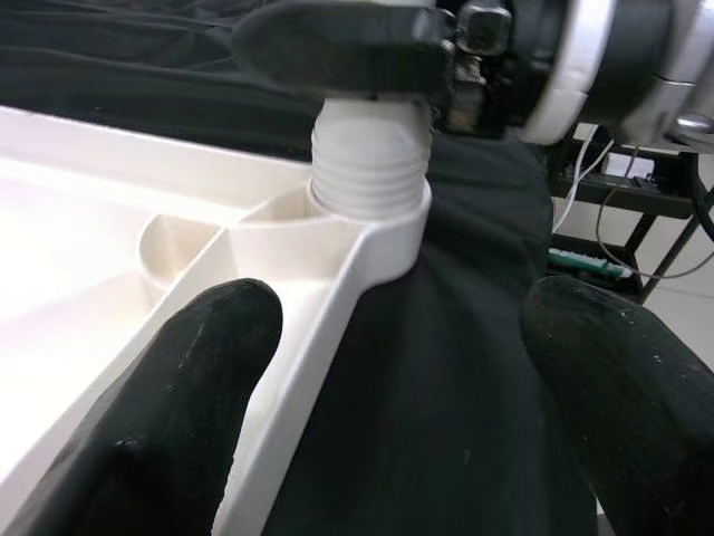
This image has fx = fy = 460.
Prompt: distance camera the corner socket at 393,248
Round it.
Response: That's 20 cm.

Prompt: What depth does the camera see the spot at pixel 451,367 at? Round it.
Response: Around 18 cm.

Prompt: Of the spot at pixel 546,342 and the spot at pixel 491,450, which is a longer way from the camera?
Response: My answer is the spot at pixel 491,450.

Prompt: The spot at pixel 541,268: more than 40 cm from the lens or not? True or false?
Response: False.

Prompt: Estimate how far from the lens the spot at pixel 409,142 is. Round it.
Response: It's about 18 cm away.

Prompt: Going by depth from the camera, is the spot at pixel 353,407 the nearer one relative to the spot at pixel 527,83? True or false?
Response: False.

Prompt: Estimate, in the real 3D scene, the distance from the spot at pixel 451,367 to the corner socket at 393,248. Round it.
Response: Approximately 6 cm.

Prompt: Could you work out the distance between the spot at pixel 527,83 and the spot at pixel 541,268? Round it.
Response: ~12 cm

